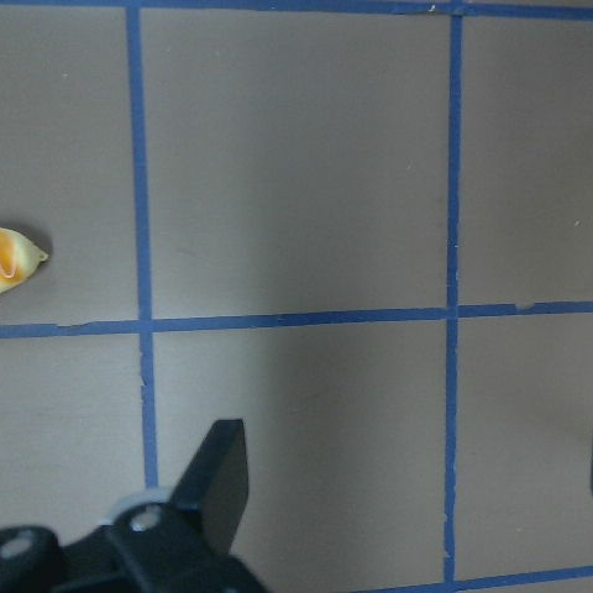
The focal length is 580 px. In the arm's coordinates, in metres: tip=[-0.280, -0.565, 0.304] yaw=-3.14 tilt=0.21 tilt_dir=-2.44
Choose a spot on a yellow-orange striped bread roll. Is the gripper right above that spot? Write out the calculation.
Yellow-orange striped bread roll: at (5, 258)
Where the gripper would land: (339, 317)
Offset right in the picture ≈ -0.229 m
Offset up in the picture ≈ 0.050 m
Picture right, in the arm's axes = (cos(yaw), sin(yaw)) = (cos(-3.14), sin(-3.14)) = (-1.000, -0.002)
Picture up, in the arm's axes = (-sin(yaw), cos(yaw)) = (0.002, -1.000)
Move = offset right * picture right + offset up * picture up = -0.229 * (-1.000, -0.002) + 0.050 * (0.002, -1.000) = (0.229, -0.050) m
Goal = tip + move = (-0.280, -0.565) + (0.229, -0.050) = (-0.051, -0.615) m
Length of the move = sqrt(0.229^2 + (-0.050)^2) = 0.234 m
Lined up (within 0.02 m)? 0.234 >= 0.02, so no
